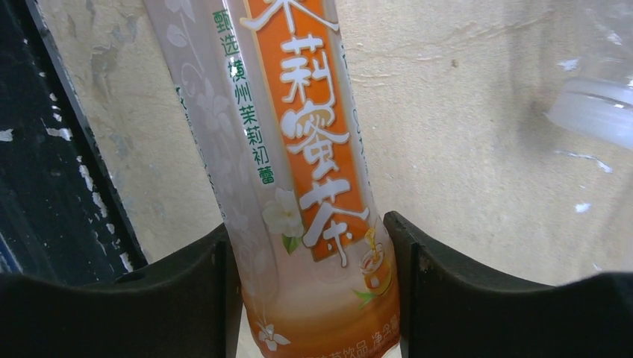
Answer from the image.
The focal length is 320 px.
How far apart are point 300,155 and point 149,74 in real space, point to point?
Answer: I'd say 10.7 cm.
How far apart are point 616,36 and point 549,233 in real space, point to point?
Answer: I'd say 9.4 cm.
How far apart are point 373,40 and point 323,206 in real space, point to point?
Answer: I'd say 9.0 cm.
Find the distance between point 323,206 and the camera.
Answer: Estimated at 9.0 cm.
